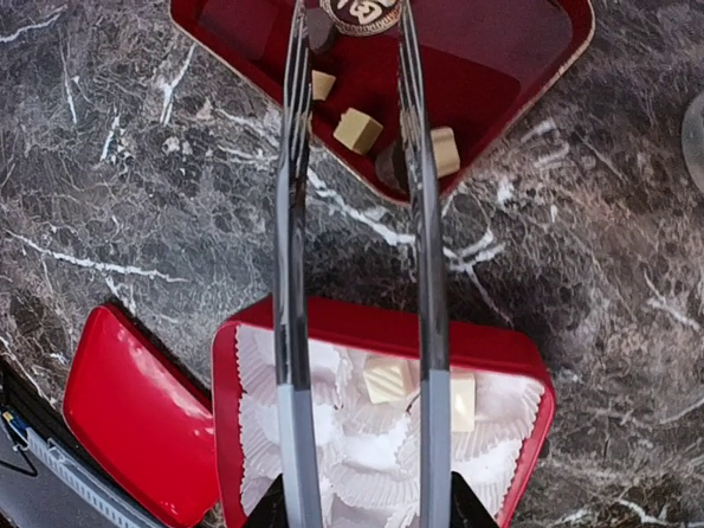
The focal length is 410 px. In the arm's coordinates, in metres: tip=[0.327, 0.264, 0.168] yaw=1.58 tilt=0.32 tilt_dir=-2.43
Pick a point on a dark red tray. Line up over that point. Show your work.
Dark red tray: pixel (492, 53)
Where the gripper would land: (414, 353)
Error right in the image ≈ 0.039 m
Error up in the image ≈ 0.158 m
Image right, in the arm's axes = (cos(yaw), sin(yaw)) = (cos(1.58), sin(1.58)) = (-0.009, 1.000)
Image up, in the arm's axes = (-sin(yaw), cos(yaw)) = (-1.000, -0.009)
Move = error right · image right + error up · image up = 0.039 · (-0.009, 1.000) + 0.158 · (-1.000, -0.009) = (-0.158, 0.038) m
Goal = tip + move = (0.327, 0.264) + (-0.158, 0.038) = (0.169, 0.302) m
Distance to move = √((-0.158)² + 0.038²) = 0.163 m
Lined up before moving (within 0.02 m)? 0.163 ≥ 0.02, so no
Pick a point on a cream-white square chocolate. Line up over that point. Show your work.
Cream-white square chocolate: pixel (387, 375)
Where the gripper would land: (414, 353)
Error right in the image ≈ -0.019 m
Error up in the image ≈ -0.029 m
Image right, in the arm's axes = (cos(yaw), sin(yaw)) = (cos(1.58), sin(1.58)) = (-0.009, 1.000)
Image up, in the arm's axes = (-sin(yaw), cos(yaw)) = (-1.000, -0.009)
Move = error right · image right + error up · image up = -0.019 · (-0.009, 1.000) + (-0.029) · (-1.000, -0.009) = (0.029, -0.019) m
Goal = tip + move = (0.327, 0.264) + (0.029, -0.019) = (0.356, 0.245) m
Distance to move = √(0.029² + (-0.019)²) = 0.035 m
Lined up before moving (within 0.02 m)? 0.035 ≥ 0.02, so no
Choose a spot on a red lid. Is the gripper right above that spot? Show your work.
Red lid: pixel (133, 411)
Where the gripper would land: (414, 353)
Error right in the image ≈ -0.255 m
Error up in the image ≈ -0.105 m
Image right, in the arm's axes = (cos(yaw), sin(yaw)) = (cos(1.58), sin(1.58)) = (-0.009, 1.000)
Image up, in the arm's axes = (-sin(yaw), cos(yaw)) = (-1.000, -0.009)
Move = error right · image right + error up · image up = -0.255 · (-0.009, 1.000) + (-0.105) · (-1.000, -0.009) = (0.107, -0.254) m
Goal = tip + move = (0.327, 0.264) + (0.107, -0.254) = (0.434, 0.010) m
Distance to move = √(0.107² + (-0.254)²) = 0.276 m
Lined up (within 0.02 m)? 0.276 ≥ 0.02, so no
